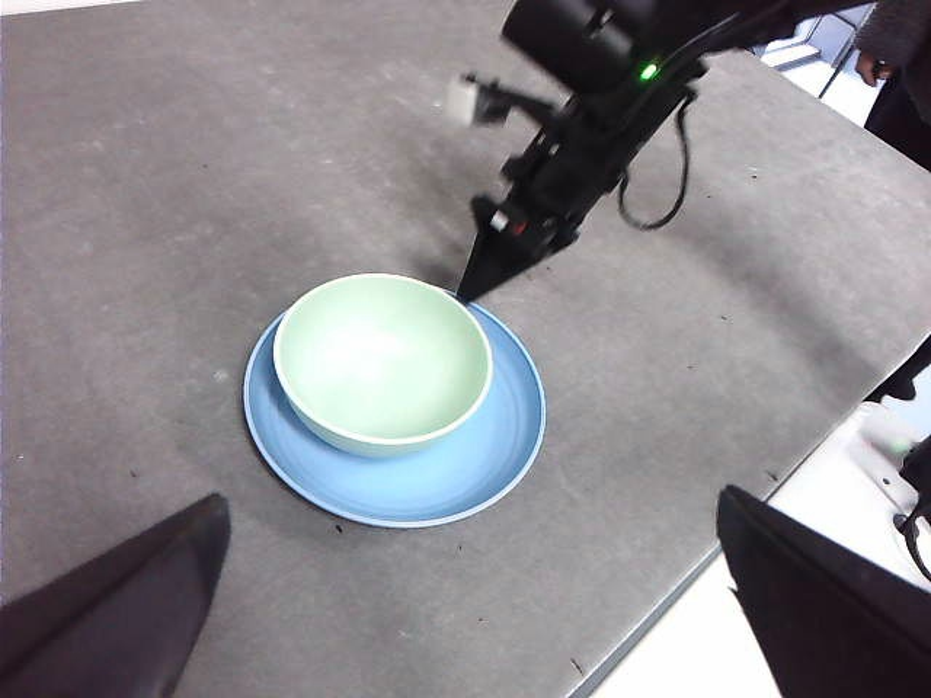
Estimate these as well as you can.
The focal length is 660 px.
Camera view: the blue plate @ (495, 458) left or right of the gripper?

Confirmed: right.

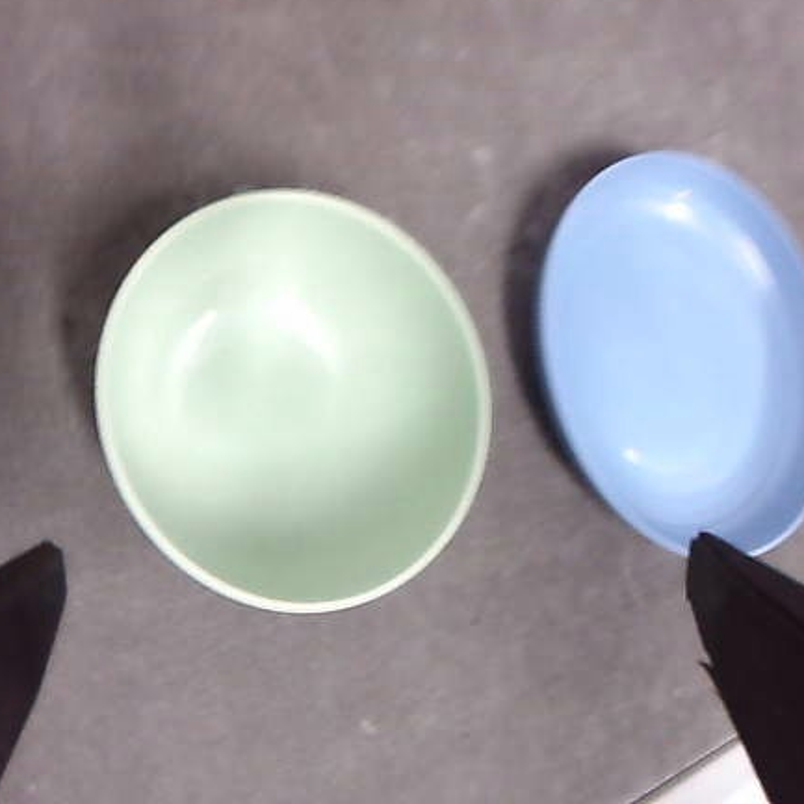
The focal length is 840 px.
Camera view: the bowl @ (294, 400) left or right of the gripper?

Confirmed: left.

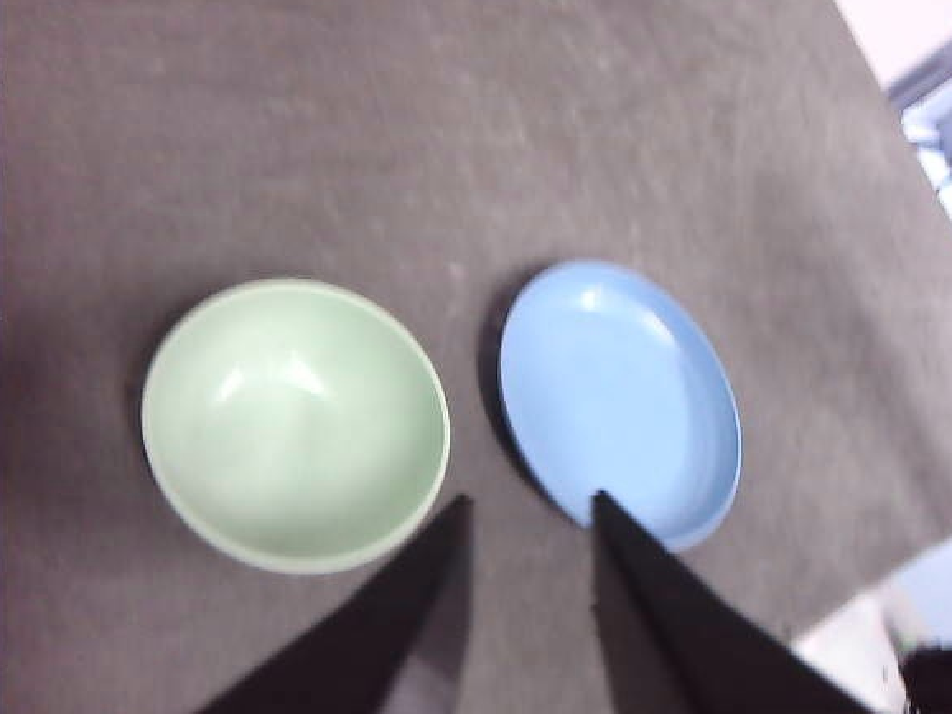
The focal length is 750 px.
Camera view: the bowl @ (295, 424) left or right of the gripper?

Confirmed: left.

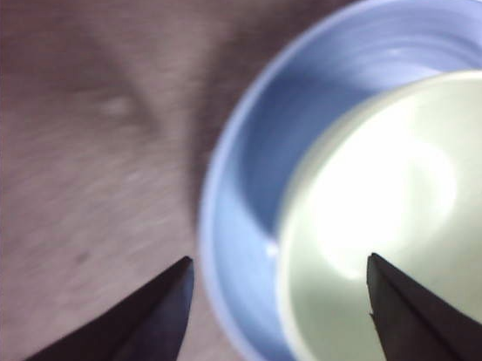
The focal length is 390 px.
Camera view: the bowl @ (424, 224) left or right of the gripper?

Confirmed: right.

